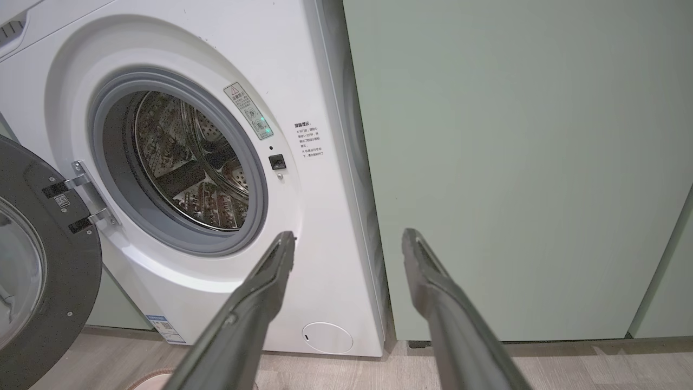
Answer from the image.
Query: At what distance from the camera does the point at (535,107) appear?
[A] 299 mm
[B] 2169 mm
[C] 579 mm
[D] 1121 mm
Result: [A]
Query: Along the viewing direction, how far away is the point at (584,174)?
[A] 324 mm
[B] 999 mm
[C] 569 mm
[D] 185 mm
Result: [A]
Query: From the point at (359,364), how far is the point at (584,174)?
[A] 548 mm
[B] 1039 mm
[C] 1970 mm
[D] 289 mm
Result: [A]
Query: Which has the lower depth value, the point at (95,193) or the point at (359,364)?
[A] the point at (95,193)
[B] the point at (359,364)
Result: [A]
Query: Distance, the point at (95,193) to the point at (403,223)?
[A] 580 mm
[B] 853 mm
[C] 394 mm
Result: [A]
